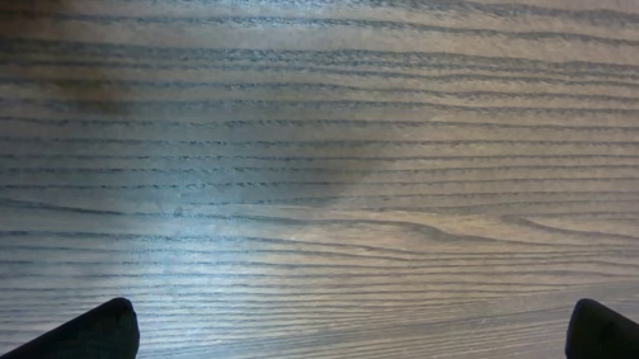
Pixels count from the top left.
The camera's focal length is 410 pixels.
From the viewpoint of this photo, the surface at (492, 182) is 18.7 cm away.
